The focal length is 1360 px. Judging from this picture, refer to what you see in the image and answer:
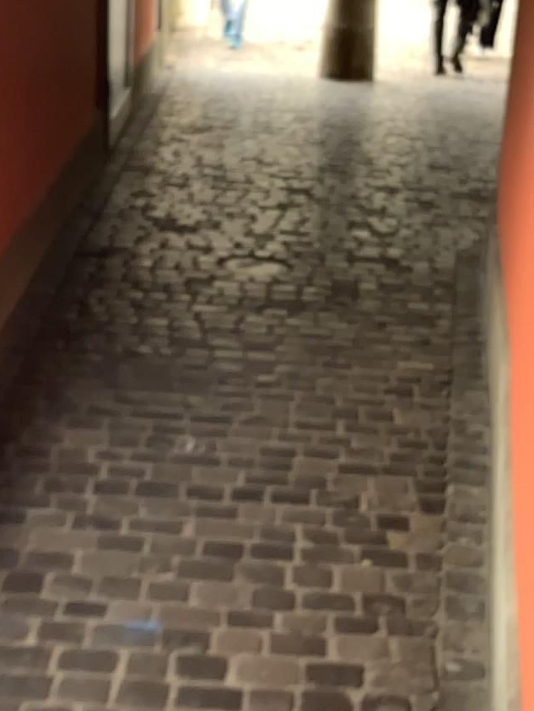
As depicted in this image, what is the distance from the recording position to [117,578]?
2729mm

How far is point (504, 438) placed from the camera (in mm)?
2349

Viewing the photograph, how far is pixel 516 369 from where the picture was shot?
2.40 meters

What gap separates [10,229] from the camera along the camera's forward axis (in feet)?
14.2

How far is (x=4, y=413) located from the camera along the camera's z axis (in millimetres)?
3531

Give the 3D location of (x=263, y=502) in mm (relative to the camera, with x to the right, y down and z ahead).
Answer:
(-7, 335, 3104)

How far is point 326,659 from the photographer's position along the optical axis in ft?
8.13

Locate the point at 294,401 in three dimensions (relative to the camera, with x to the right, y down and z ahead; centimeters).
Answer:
(8, 12, 371)

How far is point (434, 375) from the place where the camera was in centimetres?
398

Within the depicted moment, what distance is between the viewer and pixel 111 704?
7.55ft

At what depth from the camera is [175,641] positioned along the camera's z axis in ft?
8.24
